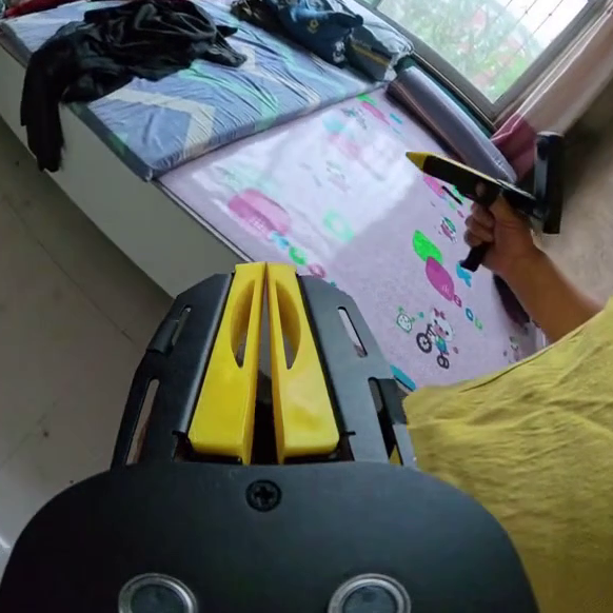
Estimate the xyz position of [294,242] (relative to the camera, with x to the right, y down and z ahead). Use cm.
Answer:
(-2.7, -14.6, 67.2)

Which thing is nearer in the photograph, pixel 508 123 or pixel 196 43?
pixel 196 43

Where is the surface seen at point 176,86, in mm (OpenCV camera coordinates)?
(-355, -609, 629)

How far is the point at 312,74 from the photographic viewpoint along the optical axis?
1081 mm

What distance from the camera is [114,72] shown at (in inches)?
20.74

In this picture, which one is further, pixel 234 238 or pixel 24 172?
pixel 24 172

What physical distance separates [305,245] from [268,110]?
477mm

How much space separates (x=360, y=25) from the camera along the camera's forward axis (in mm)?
1113

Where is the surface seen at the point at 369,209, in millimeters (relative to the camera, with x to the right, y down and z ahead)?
(200, -299, 884)

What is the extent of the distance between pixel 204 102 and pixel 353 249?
57.4 centimetres

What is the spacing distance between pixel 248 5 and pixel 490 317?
6.577 ft

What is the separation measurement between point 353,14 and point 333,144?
0.993 m

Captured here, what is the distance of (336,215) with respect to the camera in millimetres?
792

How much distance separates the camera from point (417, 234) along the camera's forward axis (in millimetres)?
969

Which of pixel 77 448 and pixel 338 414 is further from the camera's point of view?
pixel 77 448

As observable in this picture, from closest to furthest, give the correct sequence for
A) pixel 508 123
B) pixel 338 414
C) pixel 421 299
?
pixel 338 414
pixel 421 299
pixel 508 123

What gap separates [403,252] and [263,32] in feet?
4.536

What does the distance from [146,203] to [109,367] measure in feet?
2.464

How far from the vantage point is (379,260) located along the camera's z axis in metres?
0.800

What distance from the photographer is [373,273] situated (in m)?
0.765

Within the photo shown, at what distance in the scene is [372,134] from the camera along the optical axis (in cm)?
117.9

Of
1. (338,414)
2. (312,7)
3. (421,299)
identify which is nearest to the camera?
(338,414)

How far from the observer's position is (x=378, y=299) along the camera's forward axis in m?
0.734
